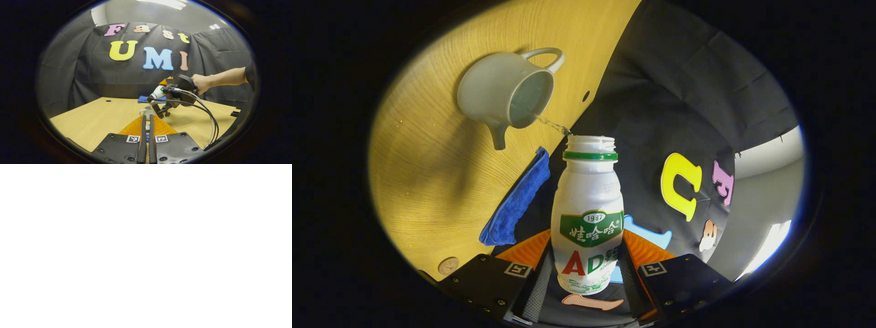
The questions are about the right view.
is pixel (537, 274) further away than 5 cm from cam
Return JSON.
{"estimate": true}
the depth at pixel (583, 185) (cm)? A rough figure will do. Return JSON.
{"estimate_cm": 9}
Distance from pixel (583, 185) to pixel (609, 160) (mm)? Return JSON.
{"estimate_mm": 25}
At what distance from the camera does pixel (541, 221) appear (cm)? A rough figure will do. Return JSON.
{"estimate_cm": 44}
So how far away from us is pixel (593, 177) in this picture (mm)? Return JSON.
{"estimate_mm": 92}
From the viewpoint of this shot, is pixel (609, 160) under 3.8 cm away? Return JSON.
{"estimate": false}
